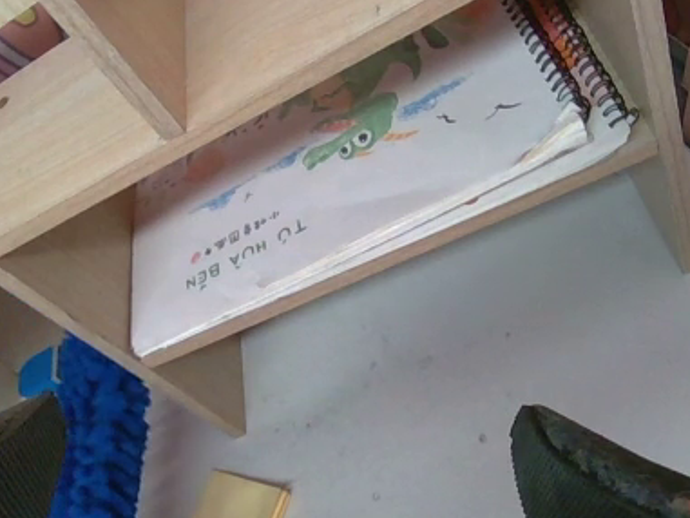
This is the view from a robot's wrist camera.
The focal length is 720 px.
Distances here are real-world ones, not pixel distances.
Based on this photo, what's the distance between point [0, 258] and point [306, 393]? 24.0 cm
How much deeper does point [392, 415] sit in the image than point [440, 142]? 8.1 cm
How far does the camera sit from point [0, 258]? 35.9 cm
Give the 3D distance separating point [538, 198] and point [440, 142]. 6.0 cm
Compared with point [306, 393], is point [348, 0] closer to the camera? yes
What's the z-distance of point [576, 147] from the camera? 36.2 cm
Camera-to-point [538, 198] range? 37.8 cm
